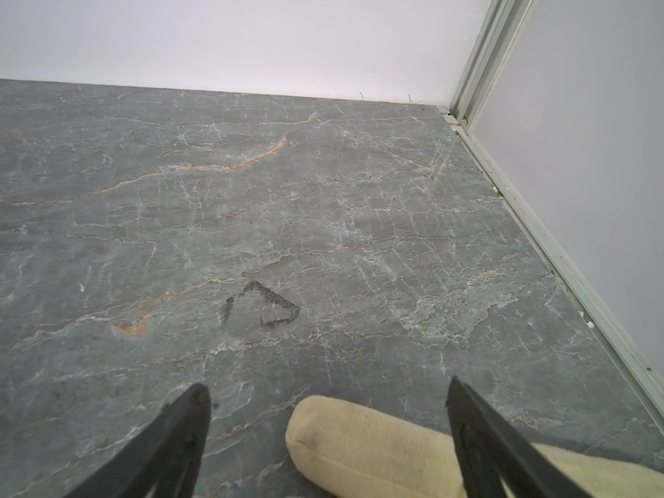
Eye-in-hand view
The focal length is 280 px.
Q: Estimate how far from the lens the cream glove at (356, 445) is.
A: 5.4in
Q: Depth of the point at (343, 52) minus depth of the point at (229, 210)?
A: 5.4in
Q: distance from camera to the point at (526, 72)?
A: 13.3in
